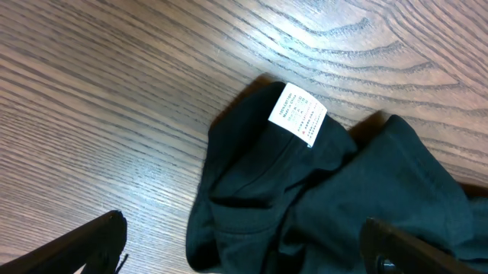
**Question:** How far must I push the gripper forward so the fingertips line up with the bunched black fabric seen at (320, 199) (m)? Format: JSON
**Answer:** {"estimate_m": 0.088}

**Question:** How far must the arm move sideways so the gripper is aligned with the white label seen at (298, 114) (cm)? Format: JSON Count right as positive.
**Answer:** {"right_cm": 3.7}

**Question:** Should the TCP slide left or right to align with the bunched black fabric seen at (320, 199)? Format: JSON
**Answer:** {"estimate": "right"}

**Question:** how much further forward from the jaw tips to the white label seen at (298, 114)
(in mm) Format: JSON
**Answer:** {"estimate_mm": 88}

